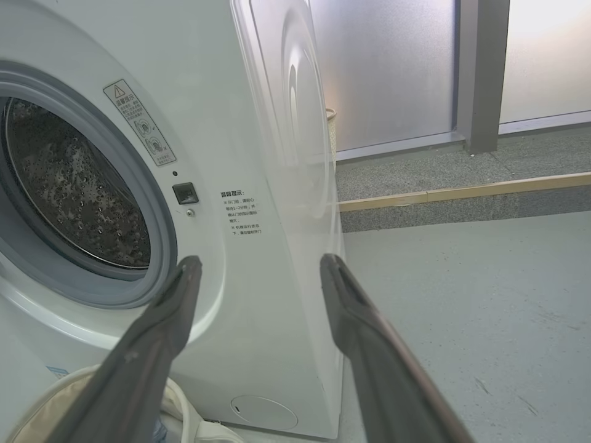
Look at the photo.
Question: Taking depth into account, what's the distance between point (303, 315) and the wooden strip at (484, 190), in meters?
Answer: 0.729 m.

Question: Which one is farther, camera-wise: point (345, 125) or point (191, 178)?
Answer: Point (345, 125).

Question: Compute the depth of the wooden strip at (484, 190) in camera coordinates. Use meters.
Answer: 0.839 m.

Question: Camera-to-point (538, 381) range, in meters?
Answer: 0.512 m.

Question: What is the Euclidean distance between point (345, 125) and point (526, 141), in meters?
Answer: 0.543 m.

